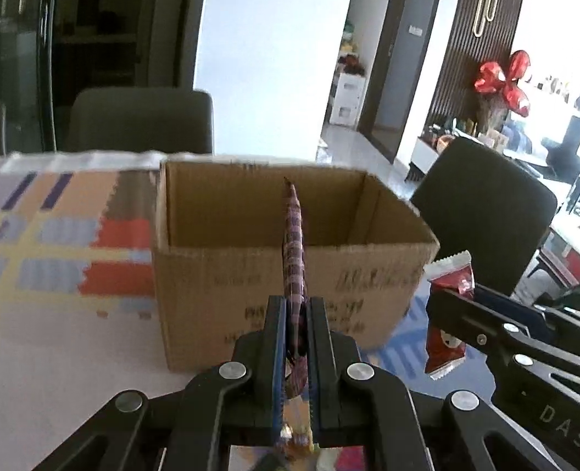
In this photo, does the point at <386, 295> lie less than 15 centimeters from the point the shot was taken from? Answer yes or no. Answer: no
